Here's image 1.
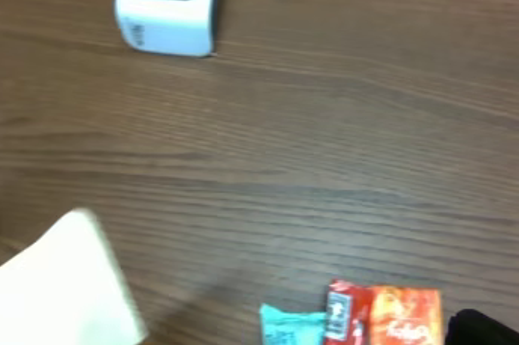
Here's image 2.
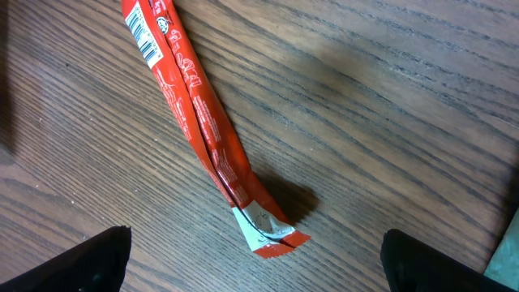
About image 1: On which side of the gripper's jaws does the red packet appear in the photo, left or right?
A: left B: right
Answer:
B
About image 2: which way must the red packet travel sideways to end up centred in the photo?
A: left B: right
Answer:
B
